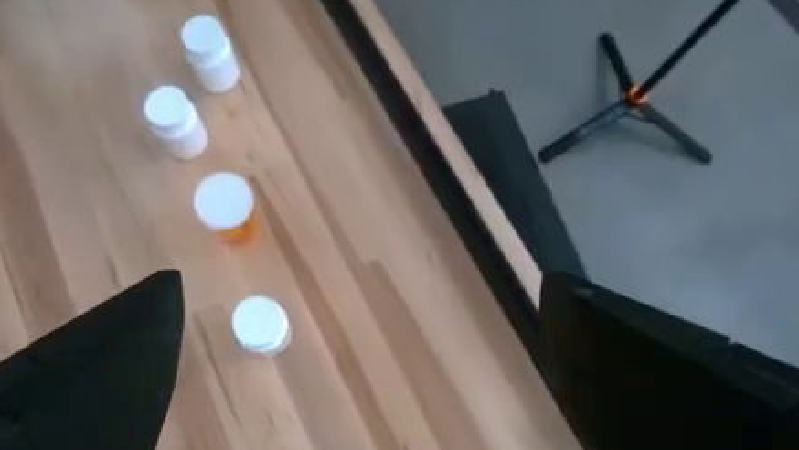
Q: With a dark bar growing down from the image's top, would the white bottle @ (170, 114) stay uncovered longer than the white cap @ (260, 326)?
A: No.
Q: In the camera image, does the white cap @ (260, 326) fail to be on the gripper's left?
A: No.
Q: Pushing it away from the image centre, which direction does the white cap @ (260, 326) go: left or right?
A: Left.
